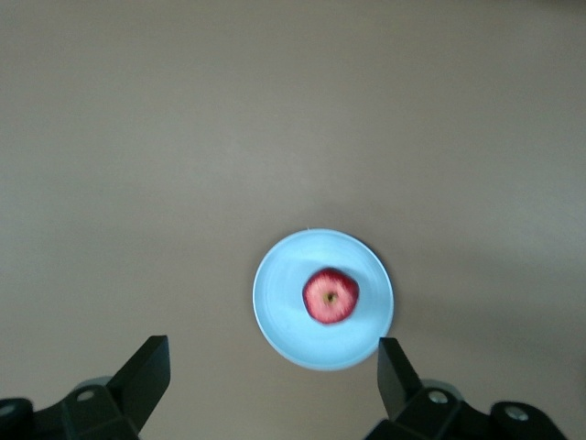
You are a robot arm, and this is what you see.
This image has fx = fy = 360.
> Along the gripper's forward direction, how far do the fingertips have left to the blue plate located at (x=316, y=346)?
[A] 102 cm
[B] 59 cm
[C] 34 cm
C
> For the apple located at (x=330, y=292), what's the left/right correction for the gripper?
[A] 5 cm left
[B] 5 cm right
B
> What's the approach-axis offset to the apple located at (x=330, y=292) from the fingertips?
[A] 28 cm
[B] 8 cm
[C] 15 cm
[D] 51 cm
A
> Please say if the blue plate located at (x=316, y=346) is on the left or right of the tool.
[A] left
[B] right
B
